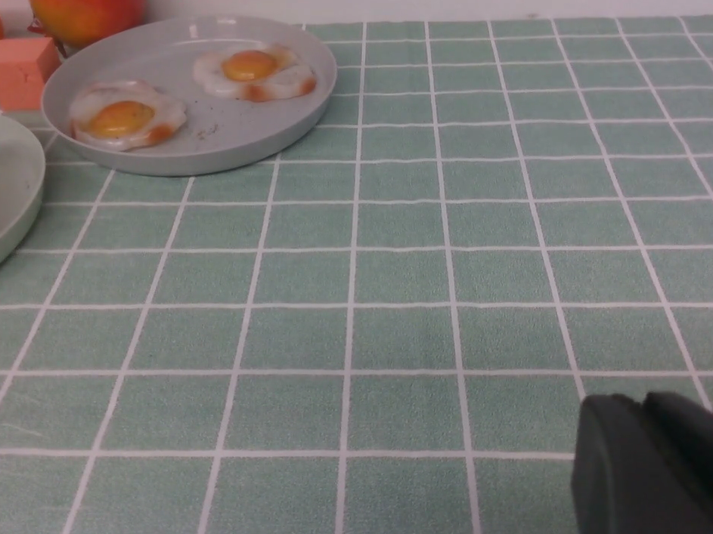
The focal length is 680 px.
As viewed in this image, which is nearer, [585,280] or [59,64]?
[585,280]

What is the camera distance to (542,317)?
303 mm

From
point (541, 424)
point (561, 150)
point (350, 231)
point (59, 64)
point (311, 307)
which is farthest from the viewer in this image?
point (59, 64)

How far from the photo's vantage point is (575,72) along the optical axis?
47.3 cm

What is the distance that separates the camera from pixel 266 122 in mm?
432

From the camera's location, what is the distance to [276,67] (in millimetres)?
476

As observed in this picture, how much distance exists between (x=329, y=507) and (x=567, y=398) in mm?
103

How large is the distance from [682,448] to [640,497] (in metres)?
0.013

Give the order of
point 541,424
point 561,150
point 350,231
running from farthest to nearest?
point 561,150
point 350,231
point 541,424

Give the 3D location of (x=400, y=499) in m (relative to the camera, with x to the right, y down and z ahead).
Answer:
(0.016, 0.082, 0.241)

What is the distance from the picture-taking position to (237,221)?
0.365 metres

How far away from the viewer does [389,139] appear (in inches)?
16.54

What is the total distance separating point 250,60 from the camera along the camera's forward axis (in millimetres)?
478

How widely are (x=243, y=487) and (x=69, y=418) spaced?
8.1cm

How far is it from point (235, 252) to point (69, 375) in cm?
9.7

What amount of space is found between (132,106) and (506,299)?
270mm

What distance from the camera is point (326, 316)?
12.18 inches

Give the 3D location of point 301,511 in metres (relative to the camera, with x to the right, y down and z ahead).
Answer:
(-0.019, 0.086, 0.240)

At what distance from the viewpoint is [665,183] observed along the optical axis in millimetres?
375

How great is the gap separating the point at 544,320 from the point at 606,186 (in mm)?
113

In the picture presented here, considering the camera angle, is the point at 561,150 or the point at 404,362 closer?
the point at 404,362

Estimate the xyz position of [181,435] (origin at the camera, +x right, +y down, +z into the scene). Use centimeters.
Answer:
(-6.8, 6.6, 26.6)
